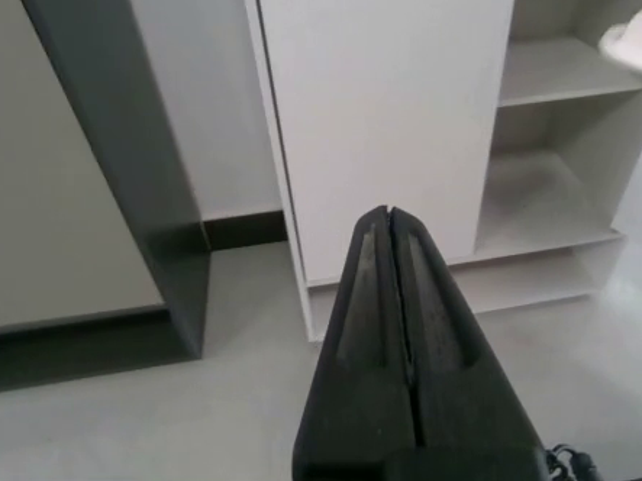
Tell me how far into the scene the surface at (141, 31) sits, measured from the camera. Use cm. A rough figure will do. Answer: It's about 65 cm away.
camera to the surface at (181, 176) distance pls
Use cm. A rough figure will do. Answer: It's about 80 cm away.
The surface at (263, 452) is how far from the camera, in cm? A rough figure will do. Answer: I'd say 63 cm.
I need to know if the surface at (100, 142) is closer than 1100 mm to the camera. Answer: yes
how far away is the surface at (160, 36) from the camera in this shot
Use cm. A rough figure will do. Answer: Looks like 66 cm.
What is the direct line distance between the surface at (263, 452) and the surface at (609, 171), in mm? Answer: 632 mm or so.
